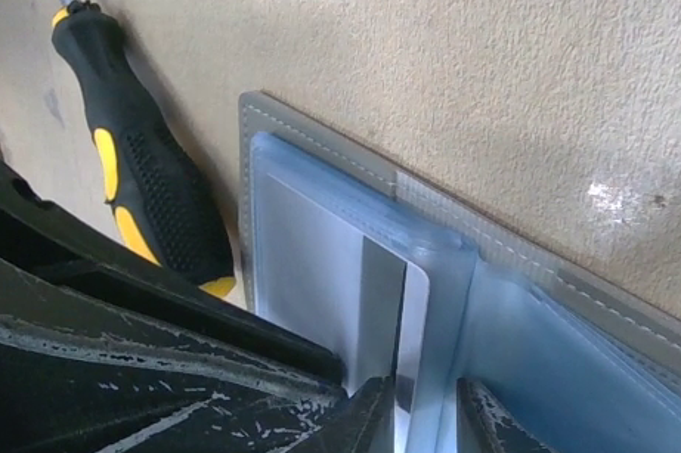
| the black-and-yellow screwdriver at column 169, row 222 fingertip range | 0.095 metres. |
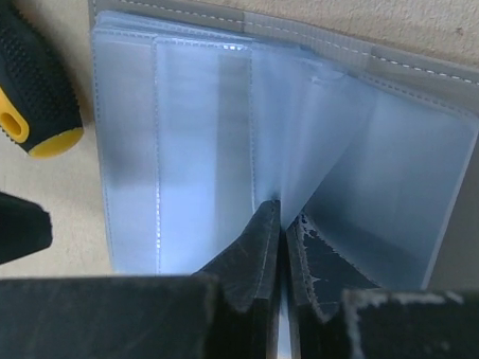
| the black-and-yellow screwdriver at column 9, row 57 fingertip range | 0.109 metres. |
